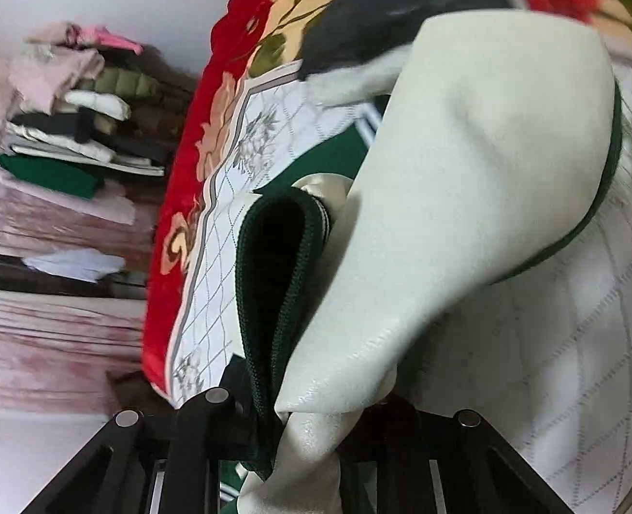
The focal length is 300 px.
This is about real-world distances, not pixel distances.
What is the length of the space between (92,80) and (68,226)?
2.896 feet

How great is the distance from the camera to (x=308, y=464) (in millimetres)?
67

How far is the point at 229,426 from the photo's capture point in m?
0.071

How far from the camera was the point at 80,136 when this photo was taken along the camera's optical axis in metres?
1.107

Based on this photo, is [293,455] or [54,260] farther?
[54,260]

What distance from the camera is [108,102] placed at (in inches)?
43.72

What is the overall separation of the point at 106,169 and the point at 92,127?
266mm

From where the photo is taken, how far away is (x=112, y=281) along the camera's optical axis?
5.193ft

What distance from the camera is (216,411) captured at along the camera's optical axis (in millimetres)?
72

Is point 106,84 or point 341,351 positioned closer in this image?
point 341,351

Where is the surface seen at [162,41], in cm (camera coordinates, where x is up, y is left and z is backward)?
(122.8, 84.3, -118.8)

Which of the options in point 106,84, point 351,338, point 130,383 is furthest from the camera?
point 130,383

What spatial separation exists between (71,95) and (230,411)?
1766 mm

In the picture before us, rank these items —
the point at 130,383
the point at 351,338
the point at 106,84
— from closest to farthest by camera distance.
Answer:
1. the point at 351,338
2. the point at 106,84
3. the point at 130,383

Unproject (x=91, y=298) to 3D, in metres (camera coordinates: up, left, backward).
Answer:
(-0.254, 1.418, -1.481)

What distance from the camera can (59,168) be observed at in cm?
106.1

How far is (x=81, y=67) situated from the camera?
95.3 centimetres

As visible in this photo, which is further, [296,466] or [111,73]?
[111,73]

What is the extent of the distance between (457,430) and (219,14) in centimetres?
161.2

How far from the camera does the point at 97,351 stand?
5.045ft

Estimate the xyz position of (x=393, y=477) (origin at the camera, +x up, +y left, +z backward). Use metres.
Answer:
(-0.048, -0.018, -0.051)

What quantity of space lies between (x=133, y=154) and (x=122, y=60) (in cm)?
64.3
